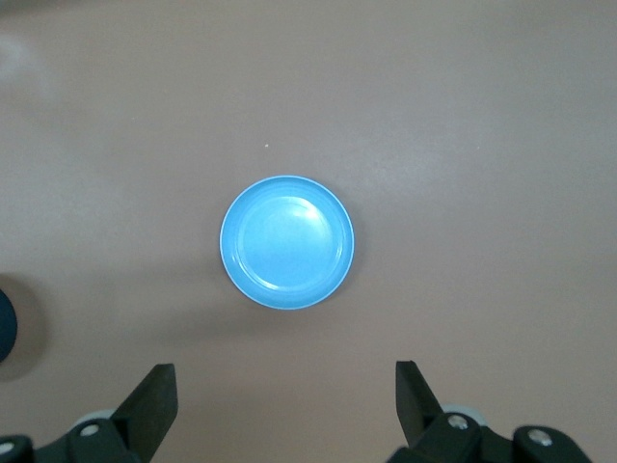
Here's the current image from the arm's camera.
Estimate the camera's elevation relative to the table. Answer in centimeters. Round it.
57
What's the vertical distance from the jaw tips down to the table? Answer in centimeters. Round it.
41
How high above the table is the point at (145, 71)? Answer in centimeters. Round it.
0
